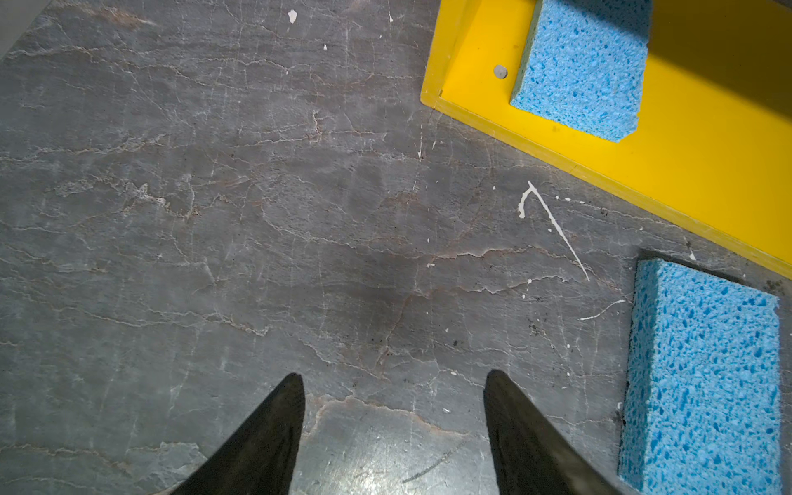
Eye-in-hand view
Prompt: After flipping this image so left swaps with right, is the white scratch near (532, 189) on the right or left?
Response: left

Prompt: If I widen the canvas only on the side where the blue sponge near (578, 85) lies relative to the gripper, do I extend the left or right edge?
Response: right

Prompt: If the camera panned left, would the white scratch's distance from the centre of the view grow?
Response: yes

